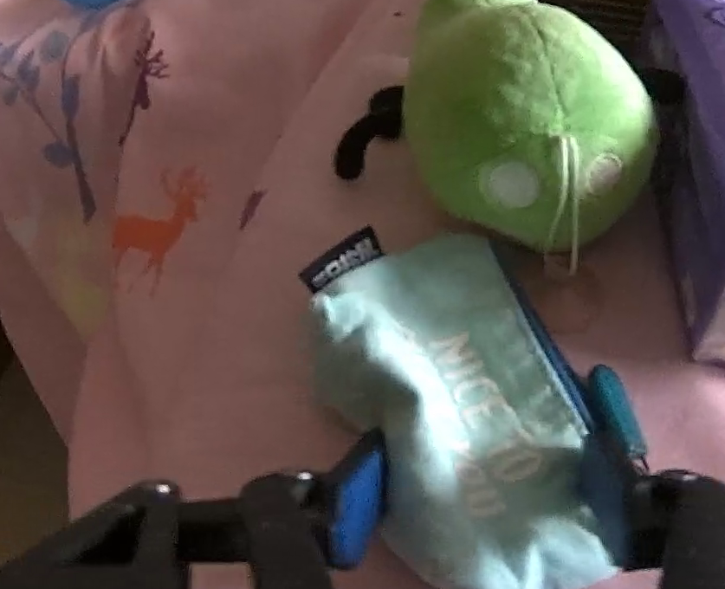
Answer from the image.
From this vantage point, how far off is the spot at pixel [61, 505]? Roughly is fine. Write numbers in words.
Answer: one hundred one centimetres
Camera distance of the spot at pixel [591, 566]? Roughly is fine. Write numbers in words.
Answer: thirteen centimetres
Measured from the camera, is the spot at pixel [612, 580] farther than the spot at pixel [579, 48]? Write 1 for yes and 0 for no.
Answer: 0
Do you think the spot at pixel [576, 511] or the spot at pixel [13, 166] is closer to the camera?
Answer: the spot at pixel [576, 511]
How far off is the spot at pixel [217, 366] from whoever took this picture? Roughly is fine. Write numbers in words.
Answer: twenty centimetres
